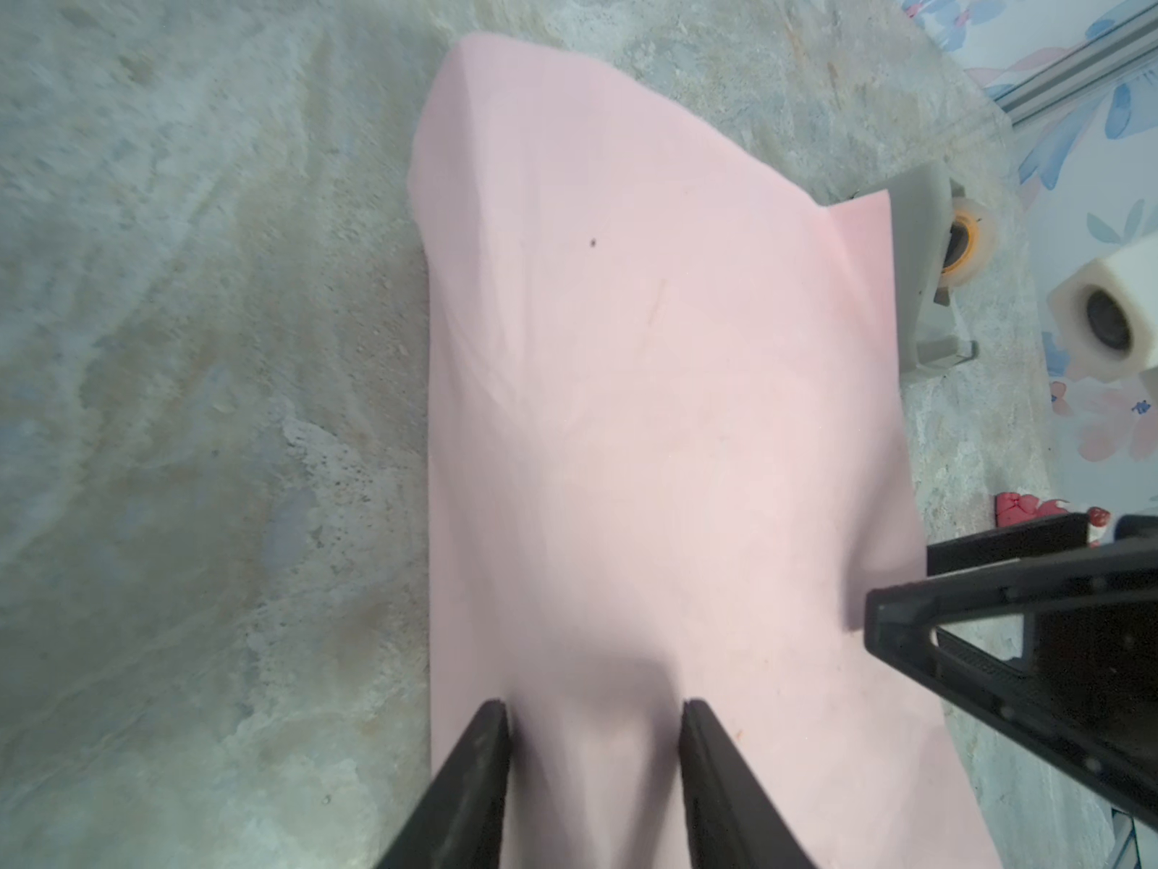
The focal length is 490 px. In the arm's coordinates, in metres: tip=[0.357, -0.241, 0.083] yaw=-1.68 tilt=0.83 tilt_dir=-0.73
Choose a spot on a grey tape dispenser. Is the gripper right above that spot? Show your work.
Grey tape dispenser: at (923, 277)
Spot straight below the gripper: (596, 727)
Gap right in the image ≈ 0.251 m
Gap up in the image ≈ 0.175 m
Image right, in the arm's axes = (cos(yaw), sin(yaw)) = (cos(-1.68), sin(-1.68)) = (-0.109, -0.994)
Image up, in the arm's axes = (-sin(yaw), cos(yaw)) = (0.994, -0.109)
Move = gap right × image right + gap up × image up = 0.251 × (-0.109, -0.994) + 0.175 × (0.994, -0.109) = (0.147, -0.269) m
Goal = tip + move = (0.357, -0.241) + (0.147, -0.269) = (0.504, -0.510) m
Length of the move = √(0.147² + (-0.269)²) = 0.307 m
Lined up (within 0.02 m)? 0.307 ≥ 0.02, so no
